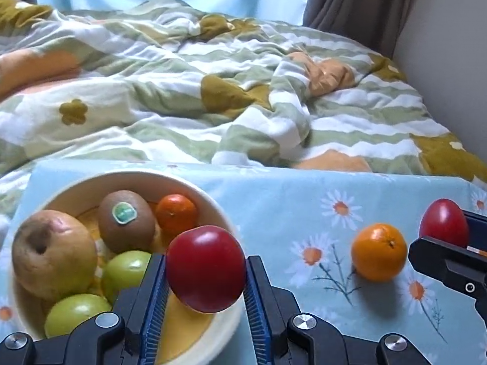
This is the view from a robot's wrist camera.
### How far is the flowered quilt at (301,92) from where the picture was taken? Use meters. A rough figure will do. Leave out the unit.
0.72

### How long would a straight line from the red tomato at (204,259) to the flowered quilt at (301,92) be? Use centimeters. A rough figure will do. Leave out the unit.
71

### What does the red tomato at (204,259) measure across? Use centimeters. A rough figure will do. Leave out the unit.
3

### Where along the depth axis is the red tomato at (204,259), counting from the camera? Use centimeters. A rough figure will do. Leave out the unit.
10

